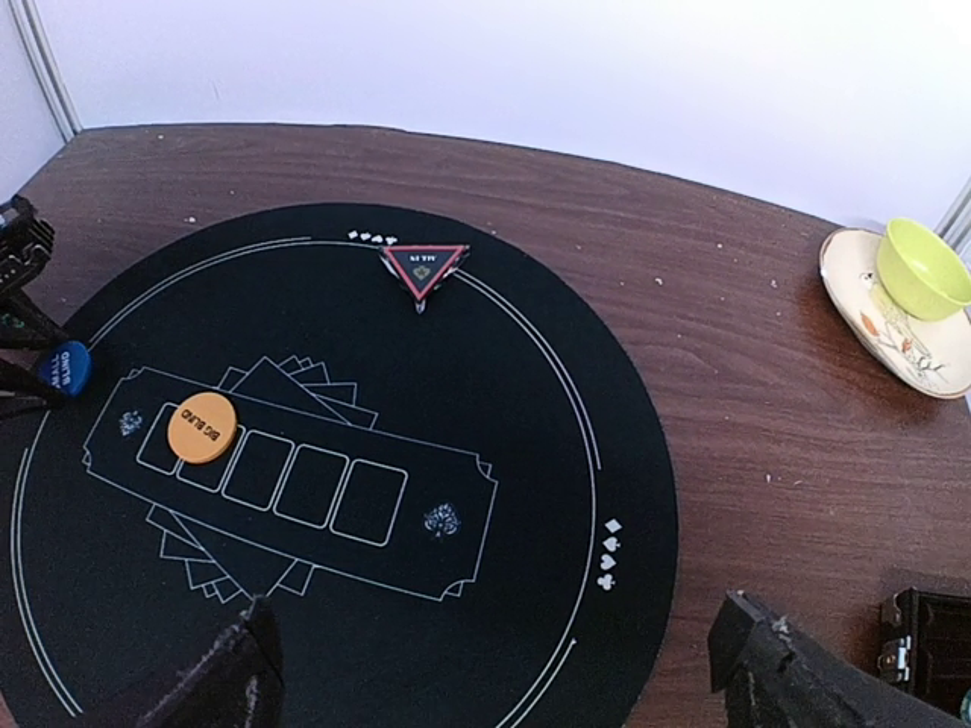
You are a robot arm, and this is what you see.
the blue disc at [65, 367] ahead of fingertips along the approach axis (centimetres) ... 18
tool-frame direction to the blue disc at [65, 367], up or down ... down
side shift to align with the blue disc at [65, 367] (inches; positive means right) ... -12
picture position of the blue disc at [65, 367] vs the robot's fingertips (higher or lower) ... higher
